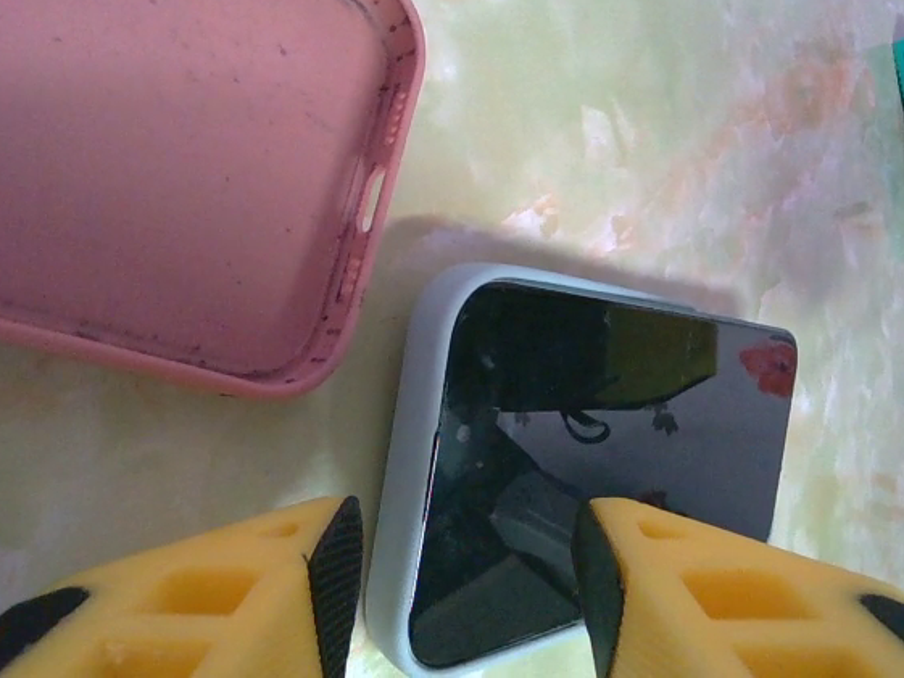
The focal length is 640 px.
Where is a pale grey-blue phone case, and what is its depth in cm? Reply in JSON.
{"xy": [405, 438], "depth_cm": 11.0}
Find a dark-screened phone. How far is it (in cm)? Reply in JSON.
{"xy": [622, 405], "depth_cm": 14.0}
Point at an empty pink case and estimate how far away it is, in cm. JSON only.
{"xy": [157, 131], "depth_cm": 8.9}
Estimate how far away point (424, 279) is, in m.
0.12
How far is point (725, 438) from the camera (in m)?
0.17
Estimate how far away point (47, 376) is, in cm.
8.0
